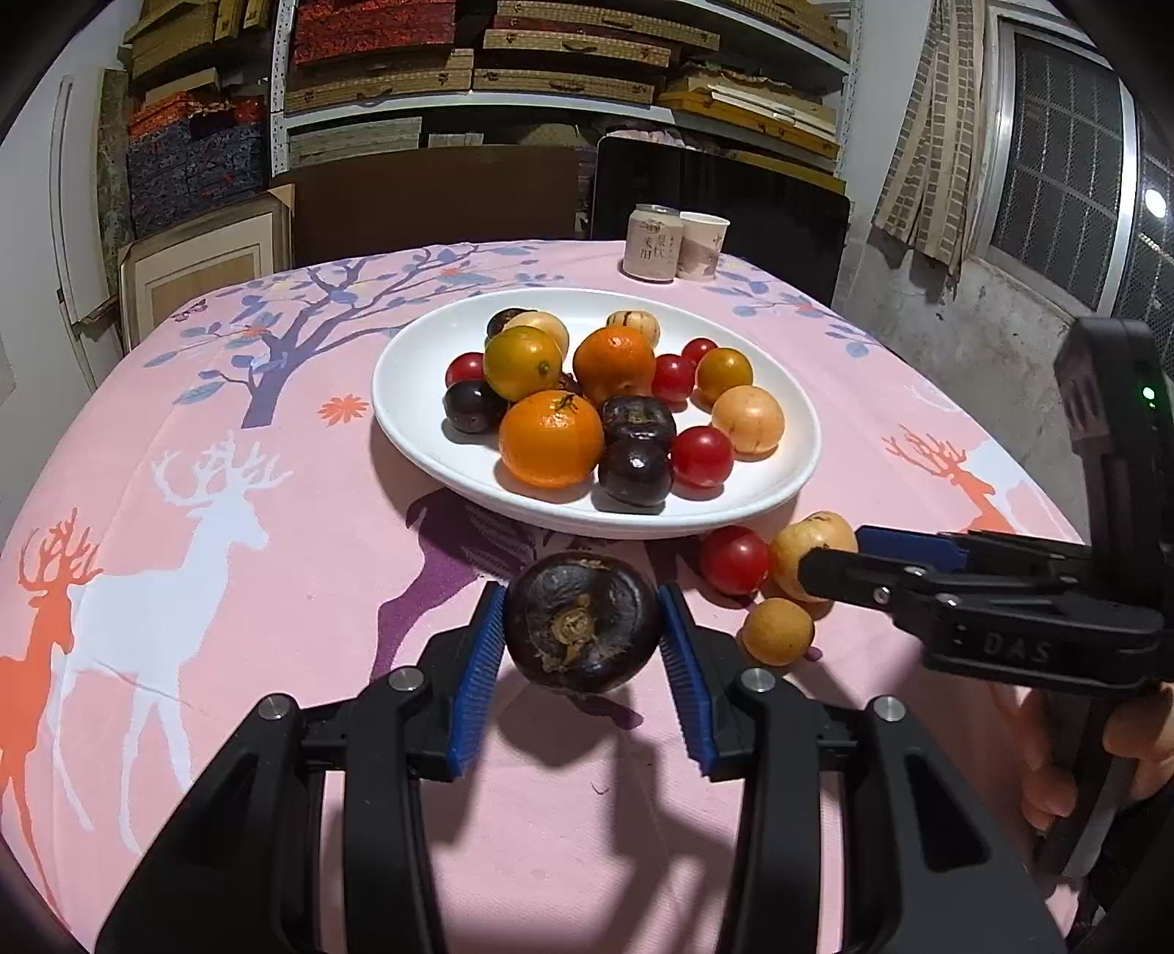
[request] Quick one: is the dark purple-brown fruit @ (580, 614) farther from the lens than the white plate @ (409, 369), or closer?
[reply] Closer.
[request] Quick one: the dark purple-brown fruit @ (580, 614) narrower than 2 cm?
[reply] No.
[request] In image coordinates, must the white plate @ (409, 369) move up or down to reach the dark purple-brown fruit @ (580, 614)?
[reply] Down.
